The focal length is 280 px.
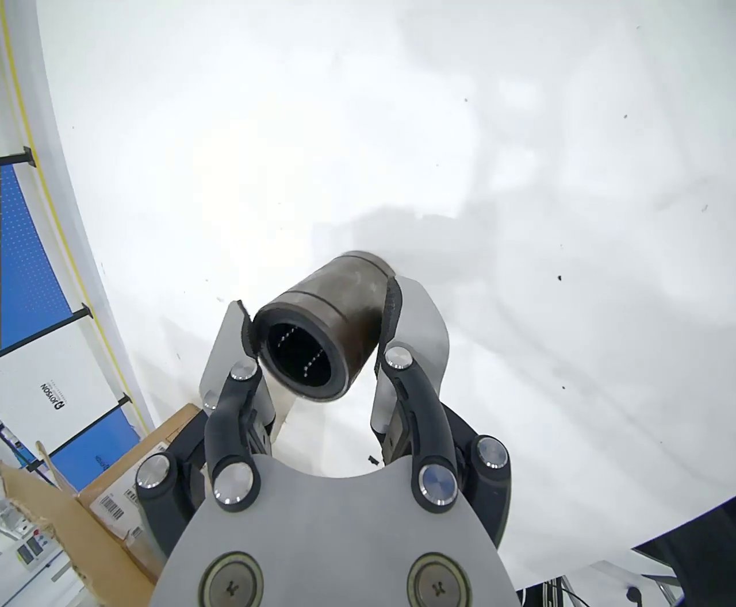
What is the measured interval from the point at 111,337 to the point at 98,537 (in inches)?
121.88

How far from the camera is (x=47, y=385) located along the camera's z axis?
258.2cm

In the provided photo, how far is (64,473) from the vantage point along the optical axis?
122.02 inches

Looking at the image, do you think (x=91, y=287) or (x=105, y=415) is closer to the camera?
(x=91, y=287)

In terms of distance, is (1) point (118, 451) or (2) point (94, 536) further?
(1) point (118, 451)

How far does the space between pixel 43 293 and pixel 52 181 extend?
1.07 metres

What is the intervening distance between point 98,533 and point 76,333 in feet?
10.98

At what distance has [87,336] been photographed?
2.73 m

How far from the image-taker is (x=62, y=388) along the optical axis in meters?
2.73

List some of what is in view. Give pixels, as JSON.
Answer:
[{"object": "dark metal cylinder", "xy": [338, 299]}]

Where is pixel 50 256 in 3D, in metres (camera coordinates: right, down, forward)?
(-2.404, -0.364, 2.201)

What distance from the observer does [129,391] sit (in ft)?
10.76

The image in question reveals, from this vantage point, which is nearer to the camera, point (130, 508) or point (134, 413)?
point (130, 508)

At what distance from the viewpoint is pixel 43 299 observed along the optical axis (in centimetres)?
227.4

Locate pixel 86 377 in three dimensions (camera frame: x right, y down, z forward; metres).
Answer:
(-2.739, 0.831, 2.905)

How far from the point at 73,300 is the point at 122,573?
3228mm

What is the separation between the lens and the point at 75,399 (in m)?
2.88

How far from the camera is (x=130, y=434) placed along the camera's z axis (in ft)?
12.17
